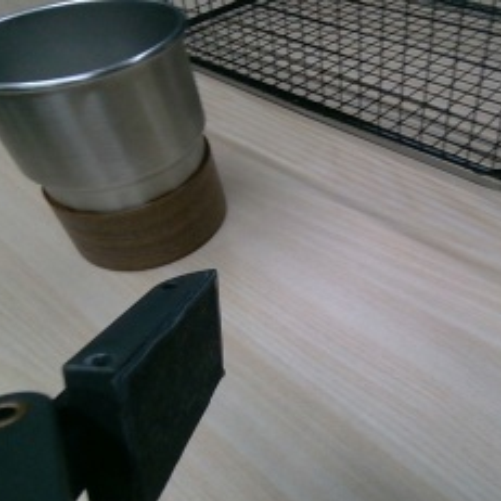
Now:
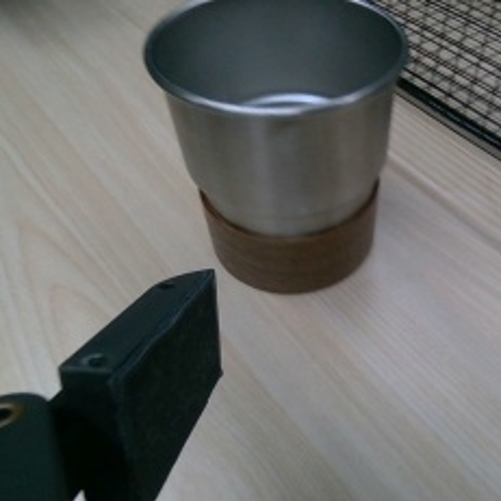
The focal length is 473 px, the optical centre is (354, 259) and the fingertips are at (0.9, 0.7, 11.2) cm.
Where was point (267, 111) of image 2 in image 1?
[62, 80]
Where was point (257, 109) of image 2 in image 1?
[53, 81]
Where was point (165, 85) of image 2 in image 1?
out of view
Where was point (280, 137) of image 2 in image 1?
[84, 104]
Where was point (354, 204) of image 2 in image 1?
[184, 169]
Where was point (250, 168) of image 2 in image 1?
[68, 142]
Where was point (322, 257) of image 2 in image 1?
[166, 224]
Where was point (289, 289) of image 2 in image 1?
[144, 265]
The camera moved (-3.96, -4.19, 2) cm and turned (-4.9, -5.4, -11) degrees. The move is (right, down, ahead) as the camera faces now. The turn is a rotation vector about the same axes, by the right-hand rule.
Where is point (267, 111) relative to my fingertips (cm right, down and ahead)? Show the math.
In image 1: (62, 80)
Lens distortion: small
Without the rotation = (62, 80) rotated by (4.9, 5.4, 11) degrees = (152, -6)
Shift in y = -6 − 111 = -117 px
Pixels from centre = -6 − 259 = -265 px
Depth = (focal length × move down − pixels from centre × move ahead) / shift = (473 × (-4.19) − (-265) × 2) / (-117) = (-1981.87 − (-530)) / (-117) = -1451.87 / (-117) = 12.4 cm
Right of the camera = (x − centre x) × depth / focal length = (267 − 354) × 12.4 / 473 = -2.3 cm
Down from the camera = (y − centre y) × depth / focal length = (111 − 259) × 12.4 / 473 = -3.9 cm
Offset = (right, down, depth) − fingertips = (-2.3, -3.9, 12.4) − (0.9, 0.7, 11.2) = (-3.2, -4.6, 1.2) cm
Would the fingertips close on that exact spot? no
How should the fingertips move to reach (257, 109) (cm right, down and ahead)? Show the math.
In image 1: (53, 81)
Lens distortion: small
Without the rotation = (53, 81) rotated by (4.9, 5.4, 11) degrees = (143, -7)
Shift in y = -7 − 109 = -116 px
Pixels from centre = -7 − 259 = -266 px
Depth = (focal length × move down − pixels from centre × move ahead) / shift = (473 × (-4.19) − (-266) × 2) / (-116) = (-1981.87 − (-532)) / (-116) = -1449.87 / (-116) = 12.5 cm
Right of the camera = (x − centre x) × depth / focal length = (257 − 354) × 12.5 / 473 = -2.6 cm
Down from the camera = (y − centre y) × depth / focal length = (109 − 259) × 12.5 / 473 = -4.0 cm
Offset = (right, down, depth) − fingertips = (-2.6, -4.0, 12.5) − (0.9, 0.7, 11.2) = (-3.5, -4.7, 1.3) cm
Would the fingertips close on that exact spot? no
